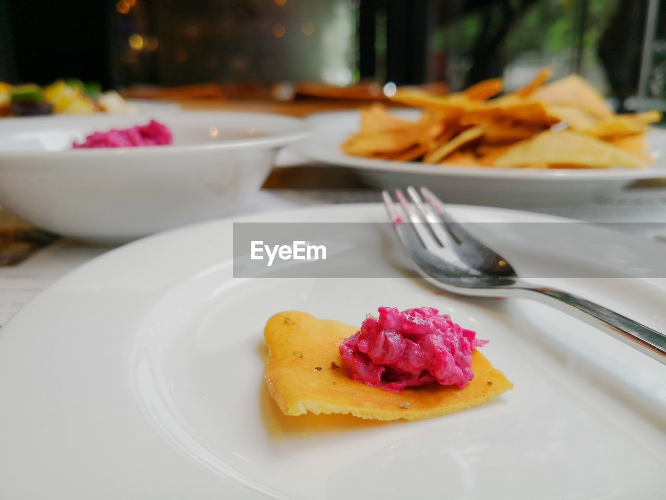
<question>Please identify which of the fork tine at (417, 223) and the pink beet dip at (410, 350) is nearest the camera.</question>
<answer>pink beet dip</answer>
<question>Estimate the fork tine at (417, 223)'s real width, not how big it looks in the image. I need it in centimeters.</question>
<answer>0.5</answer>
<question>how long is the pink beet dip at (410, 350) actually, not in the image
I need it in centimeters.</question>
<answer>4.1</answer>
<question>How far is it from the pink beet dip at (410, 350) over to the golden flatbread cracker at (345, 395)? I need it in centimeters.</question>
<answer>2.3</answer>
